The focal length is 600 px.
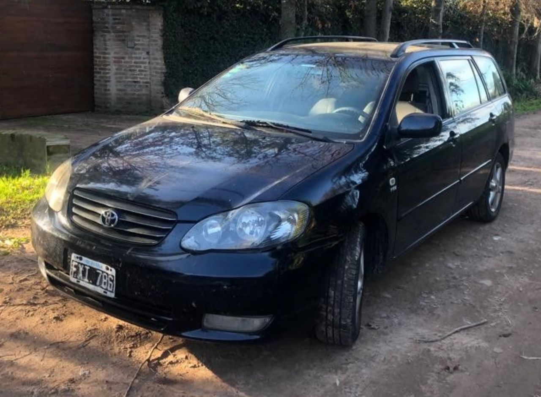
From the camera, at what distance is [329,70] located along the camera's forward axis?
4.48 m

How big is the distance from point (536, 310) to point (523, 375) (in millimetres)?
1008

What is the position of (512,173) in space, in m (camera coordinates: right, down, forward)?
(3.59, -0.37, 8.90)

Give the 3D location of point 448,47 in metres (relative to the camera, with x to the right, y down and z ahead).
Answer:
(1.60, -1.35, 5.38)

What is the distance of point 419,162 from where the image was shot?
4.24 metres

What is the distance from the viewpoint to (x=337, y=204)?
131 inches

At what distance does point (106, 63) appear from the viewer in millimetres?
12867

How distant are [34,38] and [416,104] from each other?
959 centimetres

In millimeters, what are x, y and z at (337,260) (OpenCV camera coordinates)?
(377, 348, 3344)

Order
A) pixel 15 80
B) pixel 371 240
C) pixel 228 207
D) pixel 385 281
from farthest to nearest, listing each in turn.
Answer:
pixel 15 80 > pixel 385 281 > pixel 371 240 > pixel 228 207

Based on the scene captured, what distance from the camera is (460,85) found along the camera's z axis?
5312 mm

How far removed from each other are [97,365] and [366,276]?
5.91 ft

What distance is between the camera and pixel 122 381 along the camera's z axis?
316 cm

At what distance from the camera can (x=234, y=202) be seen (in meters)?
3.07

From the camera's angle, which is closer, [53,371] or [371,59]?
[53,371]

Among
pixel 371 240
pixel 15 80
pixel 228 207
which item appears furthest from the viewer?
pixel 15 80

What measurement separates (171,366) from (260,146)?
1.40 metres

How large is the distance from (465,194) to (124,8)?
9.55 m

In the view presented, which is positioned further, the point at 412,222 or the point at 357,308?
the point at 412,222

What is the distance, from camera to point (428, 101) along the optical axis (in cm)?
482

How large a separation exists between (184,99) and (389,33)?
14.3 meters

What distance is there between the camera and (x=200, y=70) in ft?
44.4

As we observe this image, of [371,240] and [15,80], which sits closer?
[371,240]
